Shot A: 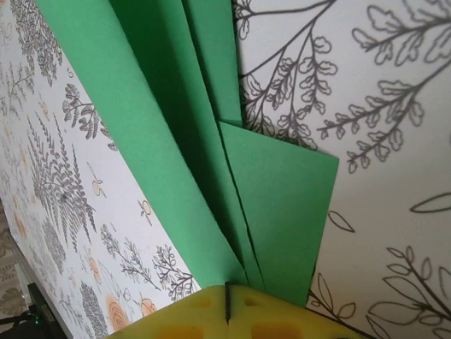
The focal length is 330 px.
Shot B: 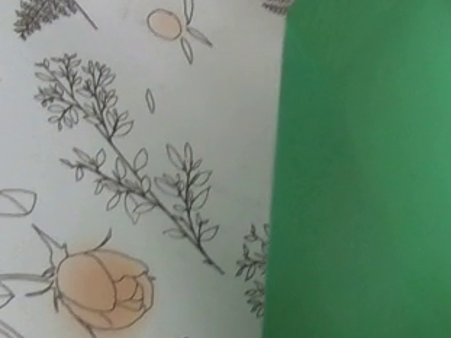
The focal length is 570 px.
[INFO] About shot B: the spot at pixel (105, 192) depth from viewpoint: 4.7in
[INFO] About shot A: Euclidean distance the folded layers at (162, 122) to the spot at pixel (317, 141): 1.6in
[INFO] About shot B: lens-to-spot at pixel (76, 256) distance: 4.5in
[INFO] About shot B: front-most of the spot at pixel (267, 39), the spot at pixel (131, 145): the spot at pixel (131, 145)
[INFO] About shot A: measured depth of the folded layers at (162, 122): 3.3in
